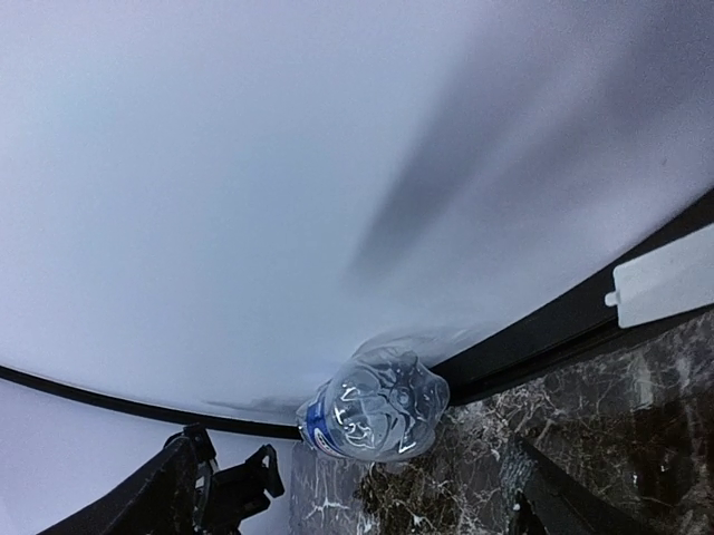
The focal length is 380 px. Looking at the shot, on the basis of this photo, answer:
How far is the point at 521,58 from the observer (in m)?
0.061

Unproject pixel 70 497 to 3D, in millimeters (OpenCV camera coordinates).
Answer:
(-613, 510, 591)

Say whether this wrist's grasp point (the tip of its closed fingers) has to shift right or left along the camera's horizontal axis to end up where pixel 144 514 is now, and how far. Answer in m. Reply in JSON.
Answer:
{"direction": "left", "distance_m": 0.044}

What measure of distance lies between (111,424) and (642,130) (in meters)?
0.953

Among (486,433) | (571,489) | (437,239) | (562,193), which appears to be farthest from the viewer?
(486,433)

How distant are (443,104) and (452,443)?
0.171 m

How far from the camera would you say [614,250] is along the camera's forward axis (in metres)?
0.115

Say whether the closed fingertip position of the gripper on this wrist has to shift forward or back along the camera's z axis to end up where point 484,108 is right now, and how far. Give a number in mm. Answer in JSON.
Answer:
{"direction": "back", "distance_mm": 20}

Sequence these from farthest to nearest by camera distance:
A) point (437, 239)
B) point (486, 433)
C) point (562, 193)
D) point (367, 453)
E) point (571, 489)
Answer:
point (367, 453) > point (486, 433) > point (437, 239) > point (562, 193) > point (571, 489)

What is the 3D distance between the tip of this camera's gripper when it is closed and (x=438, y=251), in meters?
0.072

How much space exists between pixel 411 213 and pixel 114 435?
88.4 cm

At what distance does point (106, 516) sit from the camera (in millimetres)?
53

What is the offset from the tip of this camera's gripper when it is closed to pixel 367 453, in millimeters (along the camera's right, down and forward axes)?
(11, 43, 88)

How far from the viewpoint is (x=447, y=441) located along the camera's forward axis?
7.35 inches

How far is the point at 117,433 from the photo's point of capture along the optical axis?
27.42 inches

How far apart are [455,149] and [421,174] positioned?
0.012 meters

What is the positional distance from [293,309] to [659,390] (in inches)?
5.90

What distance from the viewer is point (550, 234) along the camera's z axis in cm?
11.1

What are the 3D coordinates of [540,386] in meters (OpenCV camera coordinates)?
(0.075, 0.045, 0.129)

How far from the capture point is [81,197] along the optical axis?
10.5 centimetres

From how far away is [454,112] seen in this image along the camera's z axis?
7.5cm

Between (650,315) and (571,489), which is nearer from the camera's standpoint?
(571,489)

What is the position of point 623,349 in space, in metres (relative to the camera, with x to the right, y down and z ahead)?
(0.086, 0.025, 0.096)

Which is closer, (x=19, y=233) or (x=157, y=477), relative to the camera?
(x=157, y=477)

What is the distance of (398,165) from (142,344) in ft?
0.839

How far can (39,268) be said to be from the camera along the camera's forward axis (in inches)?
6.04

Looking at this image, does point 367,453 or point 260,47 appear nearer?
point 260,47
